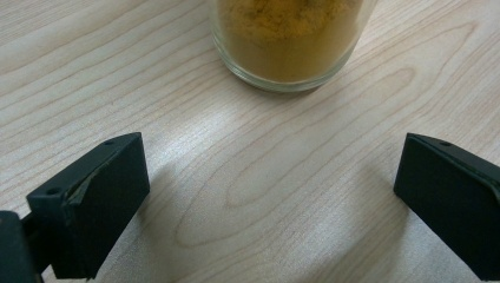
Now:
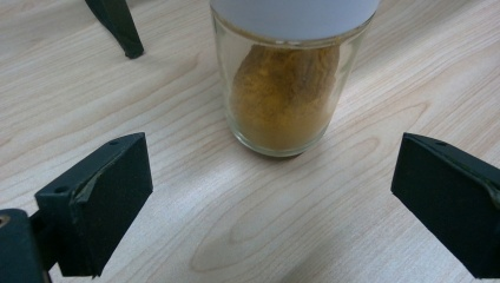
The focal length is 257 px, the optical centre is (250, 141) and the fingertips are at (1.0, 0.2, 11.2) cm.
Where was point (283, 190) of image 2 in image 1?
[295, 136]
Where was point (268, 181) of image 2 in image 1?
[274, 125]
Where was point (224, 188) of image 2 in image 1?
[216, 136]
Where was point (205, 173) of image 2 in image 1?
[190, 119]
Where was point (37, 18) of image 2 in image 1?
out of view
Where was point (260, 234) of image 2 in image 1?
[266, 194]
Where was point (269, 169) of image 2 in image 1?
[275, 110]
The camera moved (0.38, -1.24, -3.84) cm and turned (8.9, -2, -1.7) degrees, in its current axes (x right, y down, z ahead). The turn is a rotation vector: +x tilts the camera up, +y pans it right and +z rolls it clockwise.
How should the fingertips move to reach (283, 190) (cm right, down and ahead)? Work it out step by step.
Same point in image 1: (295, 136)
Lens distortion: small
Without the rotation = (295, 136) rotated by (-8.9, 2, 1.7) degrees = (304, 178)
Disparity in x = 304 - 283 = 21 px
Pixels from centre = 304 - 250 = 54 px
Depth = (focal length * move right - pixels from centre * move ahead) / disparity = (257 * 0.38 - 54 * (-3.84)) / 21 = (97.66 - (-207.36)) / 21 = 305.02 / 21 = 14.5 cm
Right of the camera = (x - centre x) * depth / focal length = (283 - 250) * 14.5 / 257 = 1.9 cm
Down from the camera = (y - centre y) * depth / focal length = (190 - 141) * 14.5 / 257 = 2.8 cm
Offset = (right, down, depth) - fingertips = (1.9, 2.8, 14.5) - (1.0, 0.2, 11.2) = (0.9, 2.6, 3.3) cm
If I closed now, would that point be between the fingertips? no
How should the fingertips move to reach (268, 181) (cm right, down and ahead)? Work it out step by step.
Same point in image 1: (274, 125)
Lens distortion: small
Without the rotation = (274, 125) rotated by (-8.9, 2, 1.7) degrees = (283, 166)
Disparity in x = 283 - 268 = 15 px
Pixels from centre = 283 - 250 = 33 px
Depth = (focal length * move right - pixels from centre * move ahead) / disparity = (257 * 0.38 - 33 * (-3.84)) / 15 = (97.66 - (-126.72)) / 15 = 224.38 / 15 = 15.0 cm
Right of the camera = (x - centre x) * depth / focal length = (268 - 250) * 15.0 / 257 = 1.1 cm
Down from the camera = (y - centre y) * depth / focal length = (181 - 141) * 15.0 / 257 = 2.3 cm
Offset = (right, down, depth) - fingertips = (1.1, 2.3, 15.0) - (1.0, 0.2, 11.2) = (0.1, 2.1, 3.8) cm
If I closed now, would that point be between the fingertips? no
